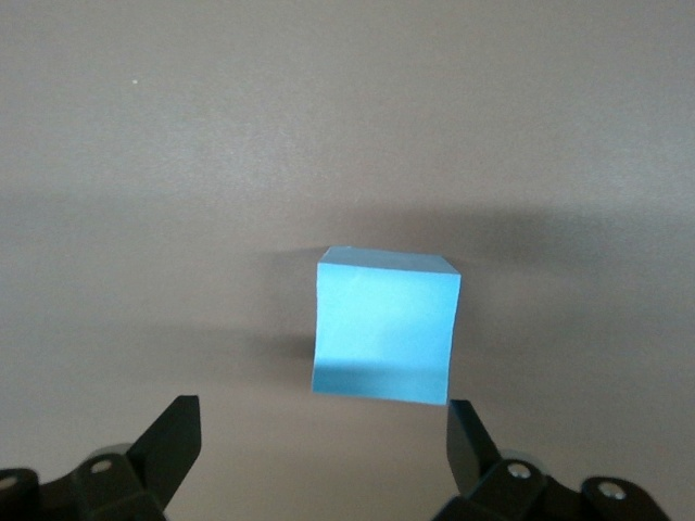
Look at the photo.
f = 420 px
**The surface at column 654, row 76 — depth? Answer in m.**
0.214 m

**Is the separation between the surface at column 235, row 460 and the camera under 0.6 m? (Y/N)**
Y

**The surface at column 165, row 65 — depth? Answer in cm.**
22.3 cm

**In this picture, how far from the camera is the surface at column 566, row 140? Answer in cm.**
22.0 cm

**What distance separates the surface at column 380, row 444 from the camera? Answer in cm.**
24.9 cm

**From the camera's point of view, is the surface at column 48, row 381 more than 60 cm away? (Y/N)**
N

